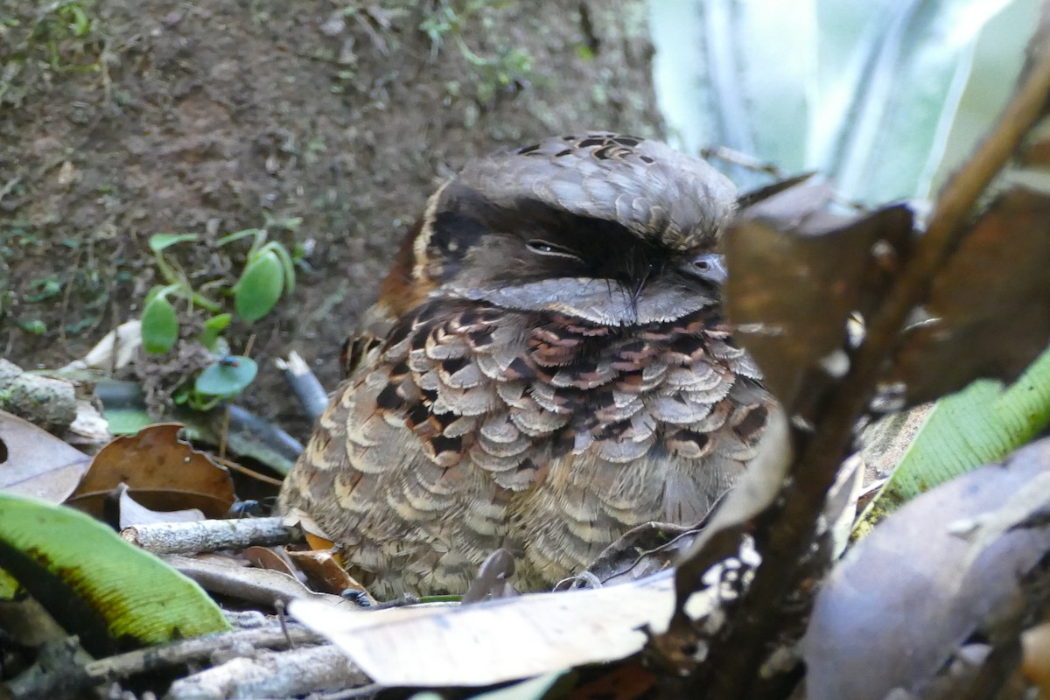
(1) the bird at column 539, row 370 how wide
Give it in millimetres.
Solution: Around 155 millimetres across.
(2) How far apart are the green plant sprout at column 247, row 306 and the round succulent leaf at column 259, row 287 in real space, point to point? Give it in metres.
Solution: It comes to 0.009 metres.
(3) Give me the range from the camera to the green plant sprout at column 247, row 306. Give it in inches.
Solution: Roughly 20.0 inches.
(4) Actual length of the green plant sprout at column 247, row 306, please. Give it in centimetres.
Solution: It comes to about 6.6 centimetres.
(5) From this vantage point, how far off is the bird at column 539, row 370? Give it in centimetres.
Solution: Maybe 40.8 centimetres.
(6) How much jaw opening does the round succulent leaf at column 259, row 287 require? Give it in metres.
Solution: Somewhere near 0.015 metres.
